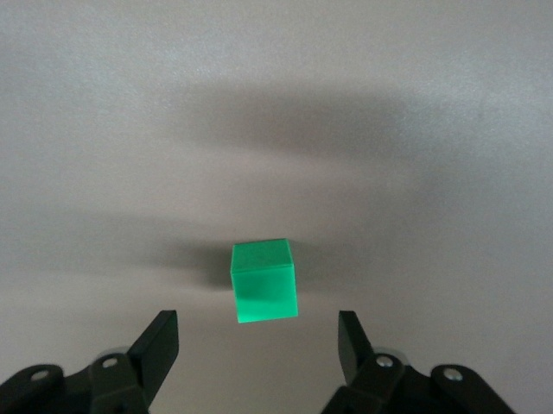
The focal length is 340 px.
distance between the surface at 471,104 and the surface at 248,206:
14 centimeters
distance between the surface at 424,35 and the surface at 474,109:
5 centimeters
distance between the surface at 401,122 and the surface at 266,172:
8 centimeters
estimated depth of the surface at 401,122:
19 centimeters
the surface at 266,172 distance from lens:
19 centimeters
